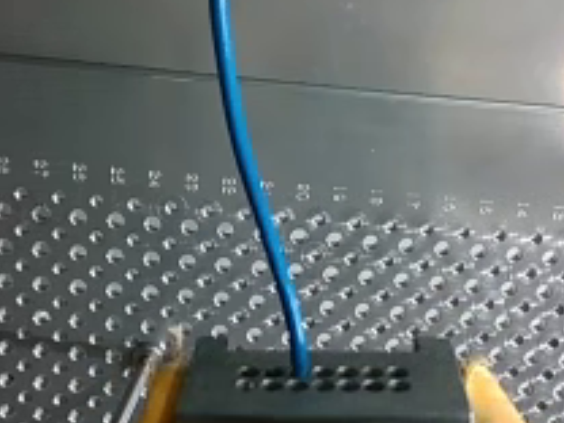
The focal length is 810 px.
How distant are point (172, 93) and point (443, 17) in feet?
0.47

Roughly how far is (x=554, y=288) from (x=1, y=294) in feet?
1.02

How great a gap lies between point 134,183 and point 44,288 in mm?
81

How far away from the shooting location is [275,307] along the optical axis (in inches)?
18.03

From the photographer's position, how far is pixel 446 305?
1.493 feet

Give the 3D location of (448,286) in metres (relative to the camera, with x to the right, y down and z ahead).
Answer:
(0.093, 0.042, 0.452)

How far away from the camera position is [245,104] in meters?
0.43

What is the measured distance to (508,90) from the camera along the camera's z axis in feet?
1.40

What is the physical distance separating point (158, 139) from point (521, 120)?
0.628ft

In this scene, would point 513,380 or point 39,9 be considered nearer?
point 39,9

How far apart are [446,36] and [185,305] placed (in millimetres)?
201

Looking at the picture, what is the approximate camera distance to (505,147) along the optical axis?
17.09 inches

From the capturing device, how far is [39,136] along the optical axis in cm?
44.0

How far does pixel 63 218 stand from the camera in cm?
44.9

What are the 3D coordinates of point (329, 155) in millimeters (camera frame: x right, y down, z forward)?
(25, -29, 438)

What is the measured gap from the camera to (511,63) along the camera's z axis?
42.4 cm

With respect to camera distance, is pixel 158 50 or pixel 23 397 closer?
pixel 158 50

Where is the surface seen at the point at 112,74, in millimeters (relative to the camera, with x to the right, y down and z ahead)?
(-87, -70, 432)

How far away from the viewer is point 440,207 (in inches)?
17.42

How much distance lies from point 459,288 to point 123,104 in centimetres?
20.8

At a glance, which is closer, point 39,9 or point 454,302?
point 39,9
